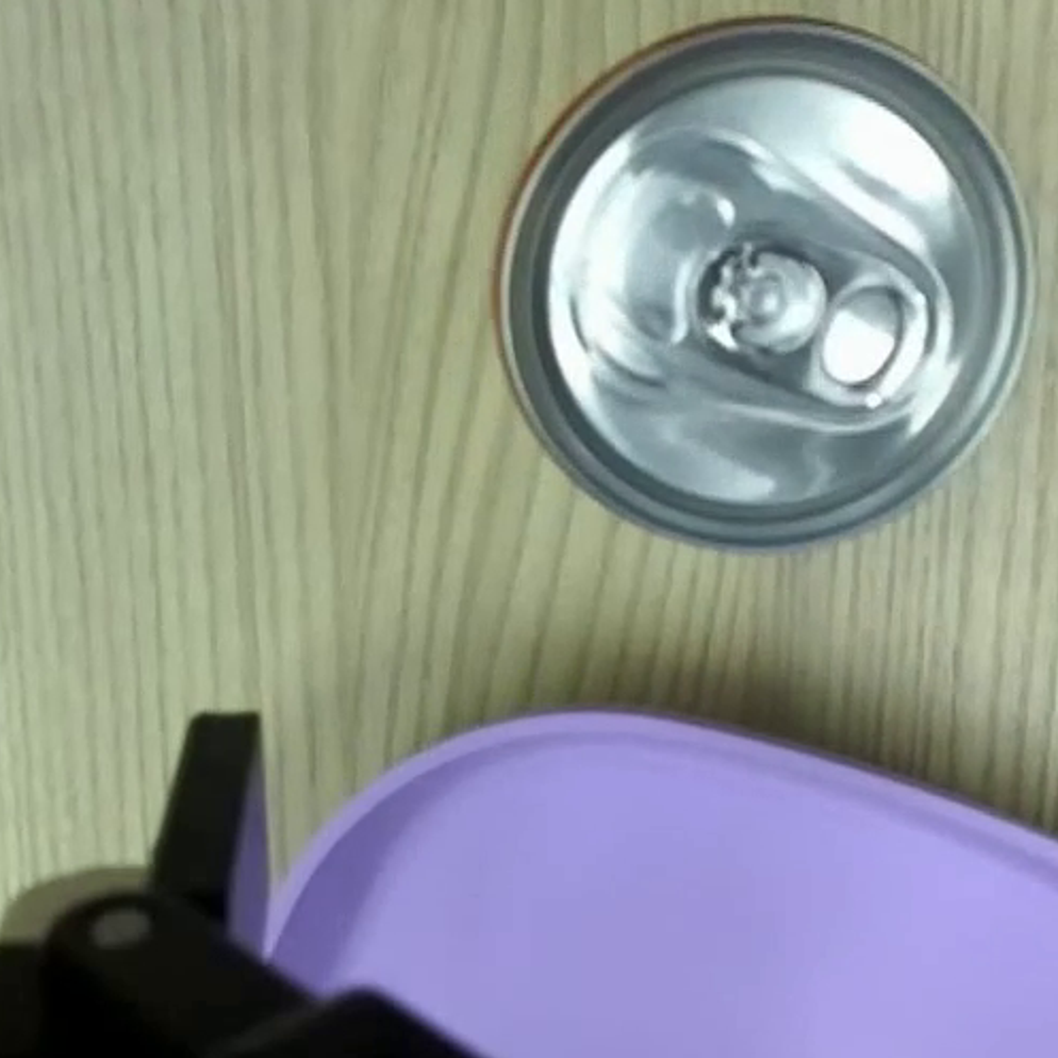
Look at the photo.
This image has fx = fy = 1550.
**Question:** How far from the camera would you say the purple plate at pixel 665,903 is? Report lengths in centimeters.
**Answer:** 28.6 centimetres.

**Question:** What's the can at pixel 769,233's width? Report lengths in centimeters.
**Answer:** 5.4 centimetres.

